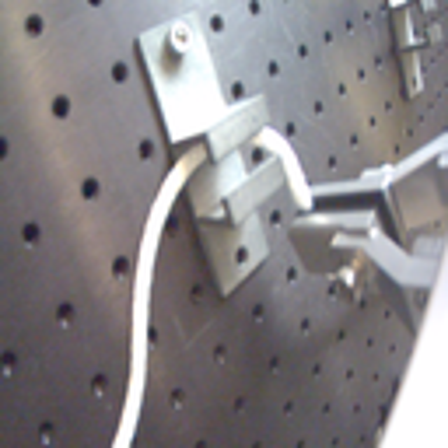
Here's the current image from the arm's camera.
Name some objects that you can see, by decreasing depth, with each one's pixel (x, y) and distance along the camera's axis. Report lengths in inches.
silver metal bracket: [407, 47], 9.4 in
silver metal bolt: [180, 40], 5.4 in
silver metal bracket: [225, 197], 4.9 in

